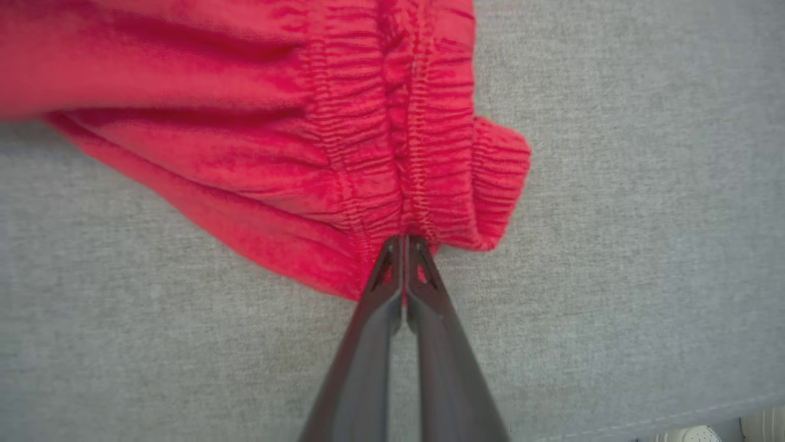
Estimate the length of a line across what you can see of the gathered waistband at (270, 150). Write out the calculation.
True size ≈ 14.5 cm
Edge pixels: (82, 150), (529, 150)
Size in the image = 529 − 82 = 447 px
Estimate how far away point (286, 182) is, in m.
0.092
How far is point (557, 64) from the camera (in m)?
0.113
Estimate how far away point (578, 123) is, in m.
0.111
